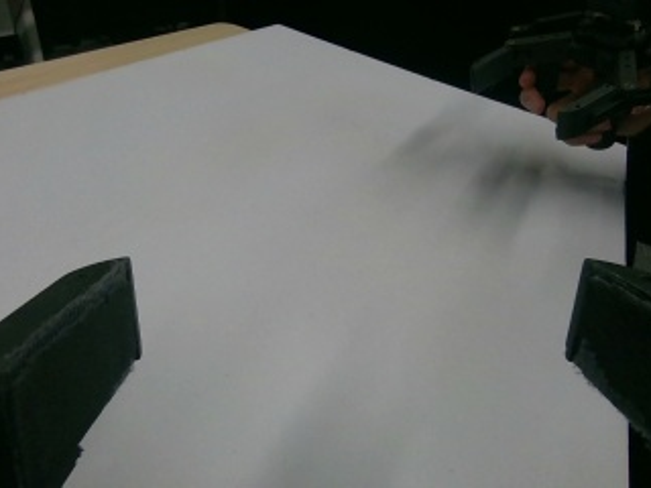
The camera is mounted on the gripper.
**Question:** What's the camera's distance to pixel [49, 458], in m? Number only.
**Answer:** 0.060

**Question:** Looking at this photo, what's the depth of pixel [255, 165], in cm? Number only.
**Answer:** 34.7

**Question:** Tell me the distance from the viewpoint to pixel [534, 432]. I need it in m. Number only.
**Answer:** 0.223

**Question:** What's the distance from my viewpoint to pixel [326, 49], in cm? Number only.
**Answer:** 59.8

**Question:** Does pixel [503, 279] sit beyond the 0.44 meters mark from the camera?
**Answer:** no

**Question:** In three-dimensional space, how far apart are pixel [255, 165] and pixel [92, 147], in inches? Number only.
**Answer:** 4.9

